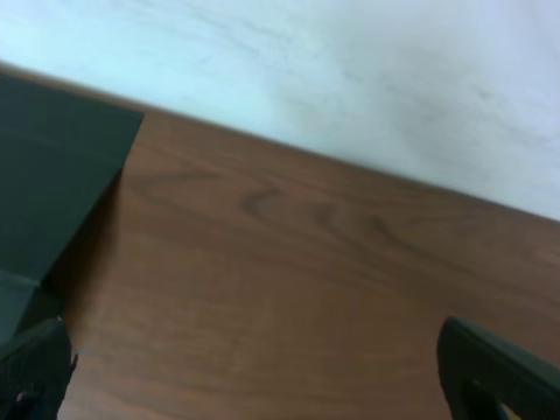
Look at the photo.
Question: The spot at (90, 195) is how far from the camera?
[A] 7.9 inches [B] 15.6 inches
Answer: B

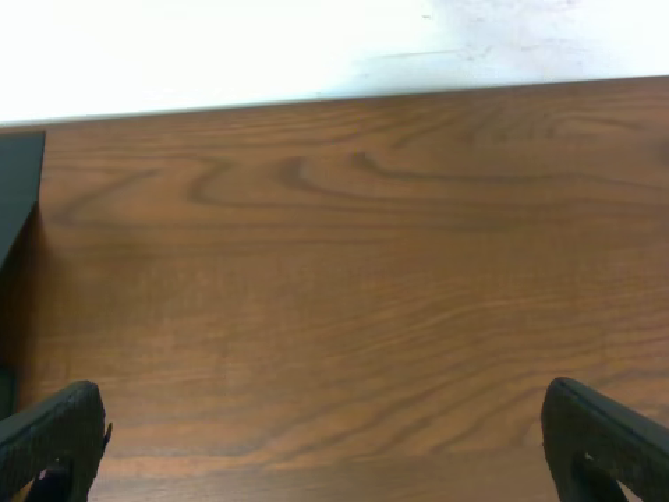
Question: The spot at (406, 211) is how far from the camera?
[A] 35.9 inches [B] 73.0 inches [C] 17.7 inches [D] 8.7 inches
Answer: C

